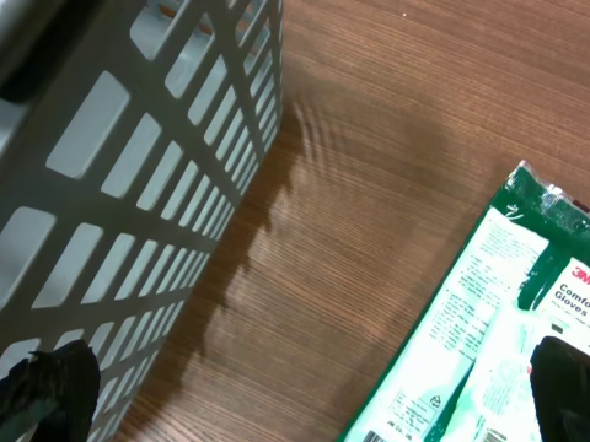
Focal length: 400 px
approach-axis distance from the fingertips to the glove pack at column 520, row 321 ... 0.150 metres
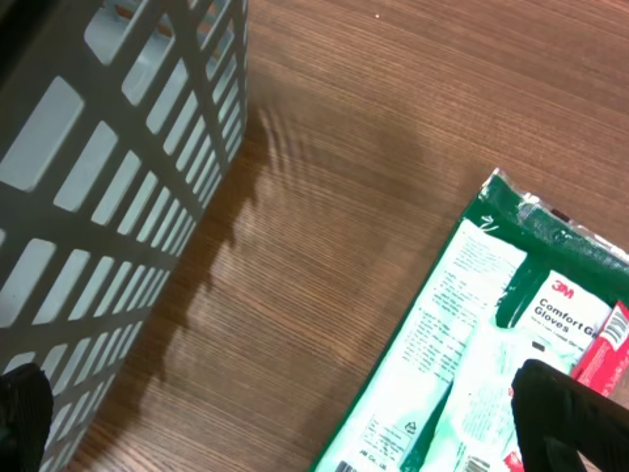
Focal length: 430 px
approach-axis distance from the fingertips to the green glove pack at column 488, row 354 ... 0.145 metres
